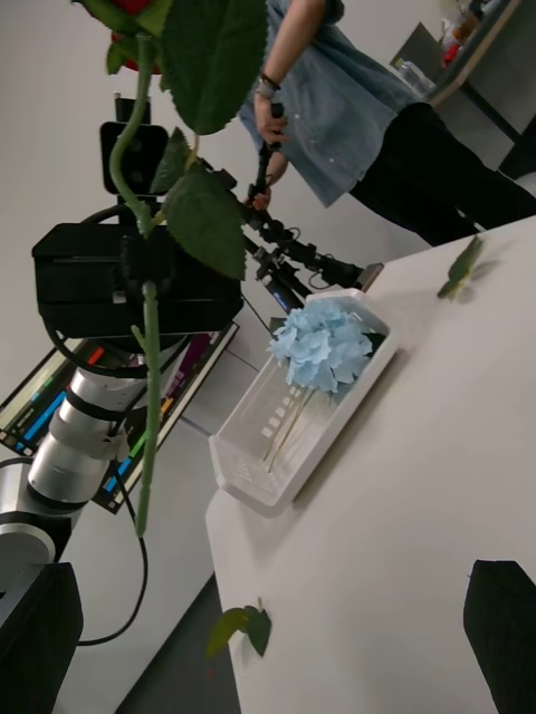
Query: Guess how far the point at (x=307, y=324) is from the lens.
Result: around 67.6 cm
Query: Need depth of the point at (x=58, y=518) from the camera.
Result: around 43.8 cm
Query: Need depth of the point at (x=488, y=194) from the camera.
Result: around 140.6 cm
